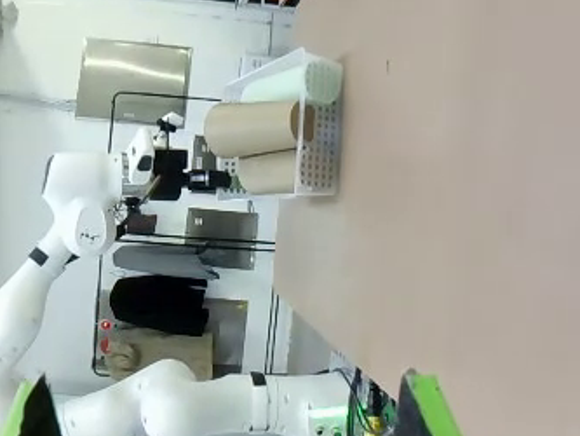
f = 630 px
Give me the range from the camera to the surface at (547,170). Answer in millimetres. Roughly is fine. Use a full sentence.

The camera is separated from the surface at (547,170) by 408 millimetres.

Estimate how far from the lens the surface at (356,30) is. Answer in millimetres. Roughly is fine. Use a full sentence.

The camera sees the surface at (356,30) at a depth of 850 millimetres.

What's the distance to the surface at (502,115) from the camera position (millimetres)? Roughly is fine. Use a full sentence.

Looking through the camera, the surface at (502,115) is about 467 millimetres away.

